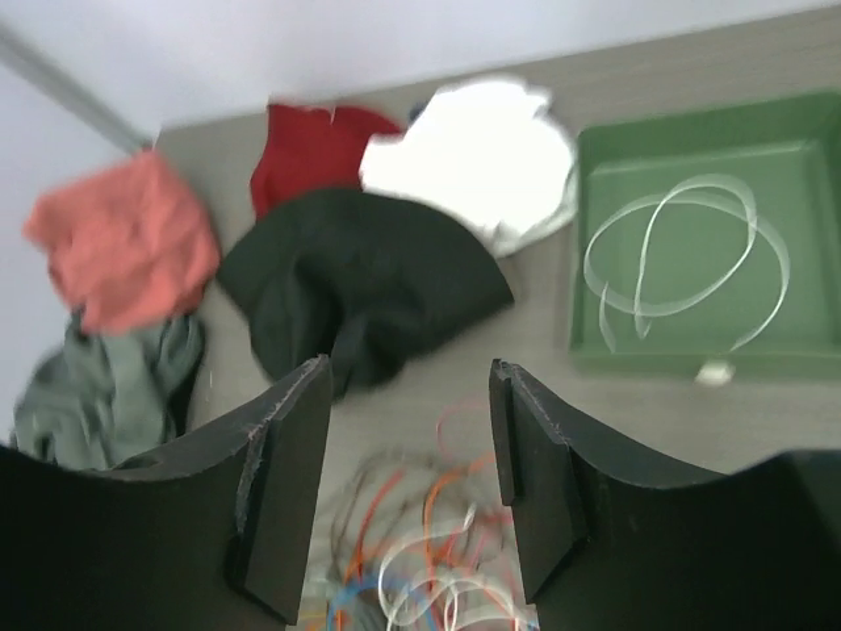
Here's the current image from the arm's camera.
* **axial distance tip to the green tray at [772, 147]:** 0.279 meters
* **the green tray left/right of gripper:** right
